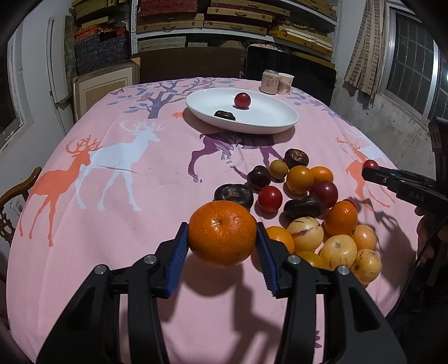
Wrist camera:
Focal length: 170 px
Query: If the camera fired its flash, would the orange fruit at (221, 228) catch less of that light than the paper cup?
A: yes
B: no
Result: B
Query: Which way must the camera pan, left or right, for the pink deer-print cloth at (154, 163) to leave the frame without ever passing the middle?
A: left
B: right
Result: B
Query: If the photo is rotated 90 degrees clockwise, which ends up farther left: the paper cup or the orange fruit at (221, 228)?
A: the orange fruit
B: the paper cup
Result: A
